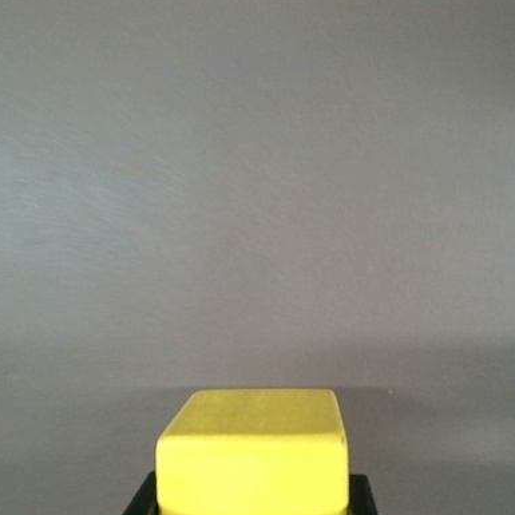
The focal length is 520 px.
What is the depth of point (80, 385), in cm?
21.6
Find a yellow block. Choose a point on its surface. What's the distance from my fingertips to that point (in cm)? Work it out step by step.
Where the fingertips would meet: at (260, 503), depth ~ 16.4 cm
Yellow block: at (252, 460), depth ~ 12.9 cm
Ahead = object depth - fingertip depth = 12.9 - 16.4 = -3.5 cm
Right of the fingertips ~ 0.0 cm
Down from the fingertips ~ -2.3 cm
Total distance = sqrt(ahead**2 + right**2 + down**2) = sqrt((-3.5)**2 + 0.0**2 + (-2.3)**2) = 4.2 cm
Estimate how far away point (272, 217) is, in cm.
21.0
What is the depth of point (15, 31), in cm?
20.6
